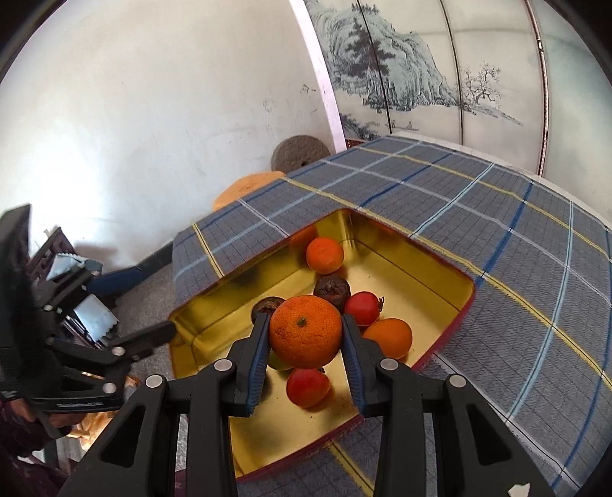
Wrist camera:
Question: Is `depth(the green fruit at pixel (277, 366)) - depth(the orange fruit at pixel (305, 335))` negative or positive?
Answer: positive

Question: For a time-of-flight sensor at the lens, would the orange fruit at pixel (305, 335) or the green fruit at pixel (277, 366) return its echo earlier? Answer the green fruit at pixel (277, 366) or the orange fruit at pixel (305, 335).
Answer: the orange fruit

